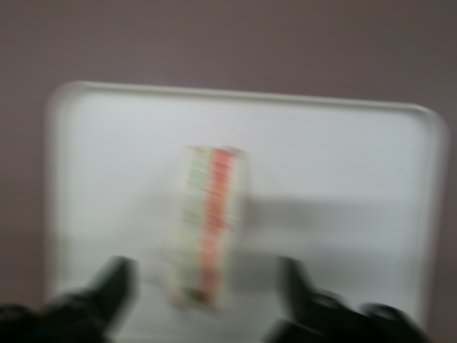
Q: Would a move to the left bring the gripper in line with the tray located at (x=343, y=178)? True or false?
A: false
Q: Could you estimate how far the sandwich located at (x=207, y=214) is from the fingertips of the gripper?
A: 5.1 cm
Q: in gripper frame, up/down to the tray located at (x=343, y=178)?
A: up 2.9 cm
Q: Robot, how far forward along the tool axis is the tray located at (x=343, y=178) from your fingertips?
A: 12.4 cm
